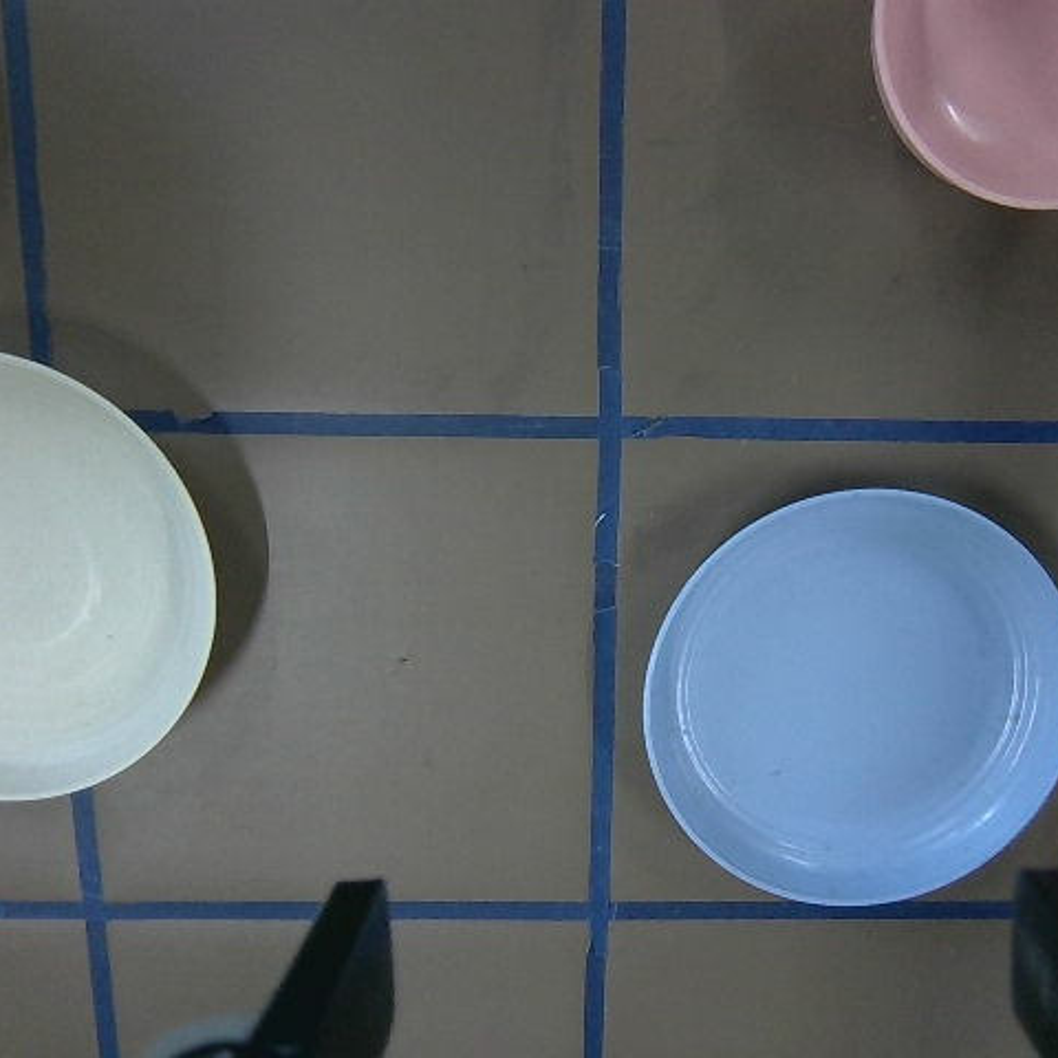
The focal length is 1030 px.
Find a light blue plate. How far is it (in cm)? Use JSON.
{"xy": [862, 688], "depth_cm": 48.5}
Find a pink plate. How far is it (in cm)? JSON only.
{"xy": [1043, 104], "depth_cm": 42.3}
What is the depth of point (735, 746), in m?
0.488
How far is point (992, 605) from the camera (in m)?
0.473
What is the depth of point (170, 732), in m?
0.481
